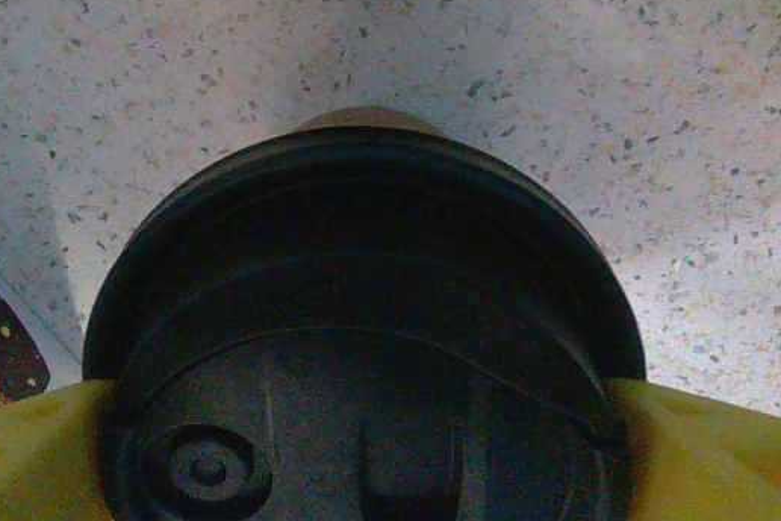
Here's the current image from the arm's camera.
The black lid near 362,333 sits 2.6 cm from the gripper's fingertips.
